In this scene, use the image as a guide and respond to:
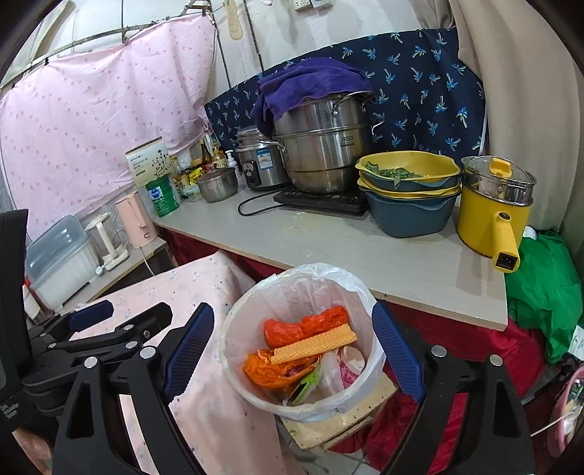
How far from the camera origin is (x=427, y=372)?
6.3 cm

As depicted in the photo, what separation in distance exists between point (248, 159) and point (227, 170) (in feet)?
0.486

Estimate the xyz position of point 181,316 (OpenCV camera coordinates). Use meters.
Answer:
(-0.232, 0.146, 0.412)

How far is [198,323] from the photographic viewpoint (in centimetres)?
9.5

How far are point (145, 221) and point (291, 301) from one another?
2.569 feet

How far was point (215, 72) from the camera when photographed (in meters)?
1.058

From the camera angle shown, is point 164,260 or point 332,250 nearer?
point 332,250

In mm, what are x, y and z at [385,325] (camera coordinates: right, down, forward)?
(44, 38, 97)

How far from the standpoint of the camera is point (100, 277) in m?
0.712

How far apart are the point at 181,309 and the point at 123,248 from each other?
69.0 centimetres

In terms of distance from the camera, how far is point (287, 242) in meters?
0.515

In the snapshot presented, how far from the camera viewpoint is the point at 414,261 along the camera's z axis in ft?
1.213

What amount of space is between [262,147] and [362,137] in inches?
15.28

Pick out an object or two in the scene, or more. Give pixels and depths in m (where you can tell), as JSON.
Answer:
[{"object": "ribbed orange foam strip", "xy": [314, 343], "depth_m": 0.340}, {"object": "trash bin", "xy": [303, 366]}, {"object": "green tin", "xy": [162, 195], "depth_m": 0.929}, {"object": "steel steamer pot", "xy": [321, 147], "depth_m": 0.512}, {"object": "orange bag", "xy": [289, 329], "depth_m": 0.378}, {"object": "counter", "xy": [365, 252], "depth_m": 0.425}]

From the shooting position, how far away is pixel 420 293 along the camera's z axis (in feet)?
1.000

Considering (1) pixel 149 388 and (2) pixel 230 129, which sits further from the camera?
(2) pixel 230 129

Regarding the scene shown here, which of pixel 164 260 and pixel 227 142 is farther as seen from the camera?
pixel 227 142

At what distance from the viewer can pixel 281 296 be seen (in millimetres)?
426
